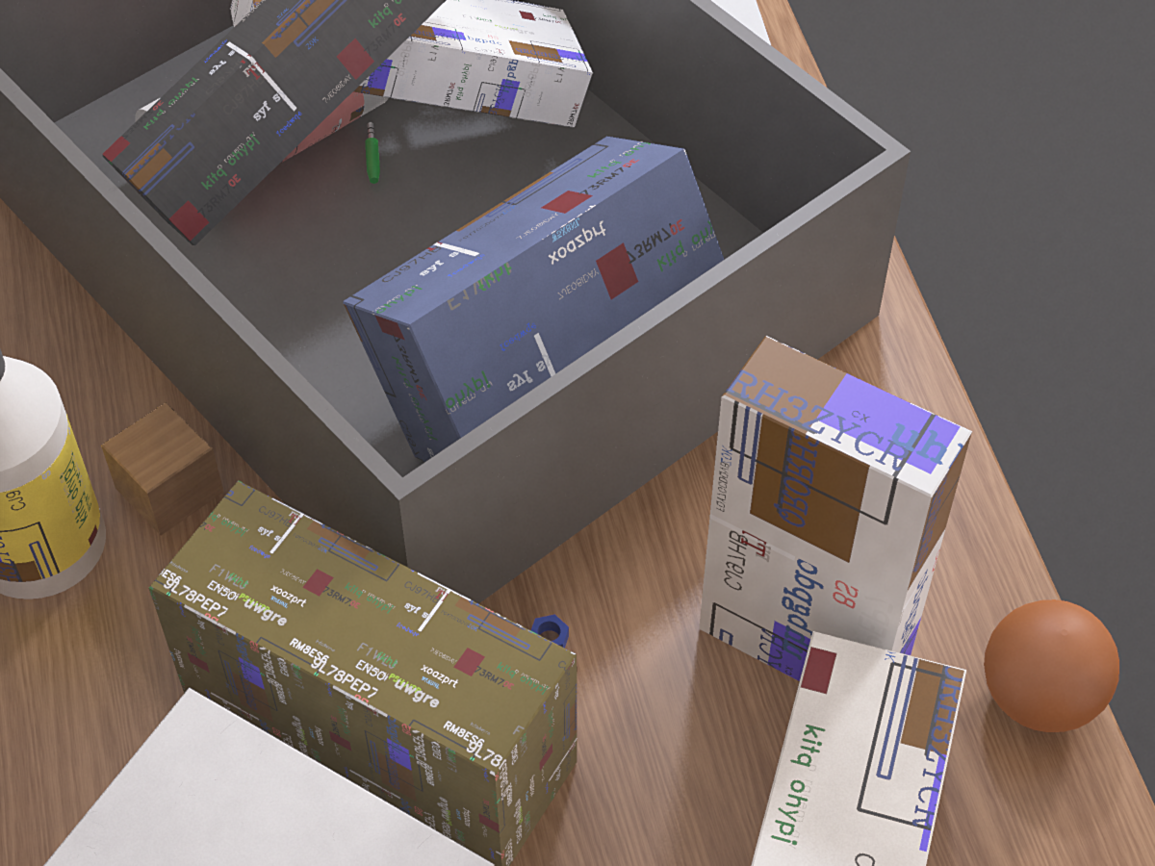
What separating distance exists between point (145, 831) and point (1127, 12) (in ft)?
6.350

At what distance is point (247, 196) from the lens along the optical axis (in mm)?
1060

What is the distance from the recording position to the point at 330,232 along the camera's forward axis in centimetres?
104.5

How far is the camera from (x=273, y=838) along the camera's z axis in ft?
2.458

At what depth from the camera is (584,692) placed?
34.94 inches

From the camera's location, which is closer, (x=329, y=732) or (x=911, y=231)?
(x=329, y=732)

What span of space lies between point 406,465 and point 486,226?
12.2 centimetres

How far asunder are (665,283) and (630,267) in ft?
0.073

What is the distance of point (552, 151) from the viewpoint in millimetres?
1080

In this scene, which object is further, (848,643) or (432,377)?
(432,377)

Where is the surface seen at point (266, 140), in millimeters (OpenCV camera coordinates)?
(-147, -138, 932)

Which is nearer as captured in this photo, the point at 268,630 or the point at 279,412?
the point at 268,630

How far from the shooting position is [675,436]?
0.943 metres

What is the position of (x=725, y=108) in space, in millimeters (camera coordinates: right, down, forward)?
(75, -166, 1008)

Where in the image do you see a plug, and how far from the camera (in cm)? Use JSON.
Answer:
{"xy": [372, 155], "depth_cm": 106.8}

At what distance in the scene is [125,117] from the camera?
1.095 metres

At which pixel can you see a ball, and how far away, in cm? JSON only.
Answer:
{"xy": [1051, 666], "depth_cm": 83.5}

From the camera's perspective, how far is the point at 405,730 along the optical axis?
773 mm

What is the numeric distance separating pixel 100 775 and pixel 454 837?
0.530 feet
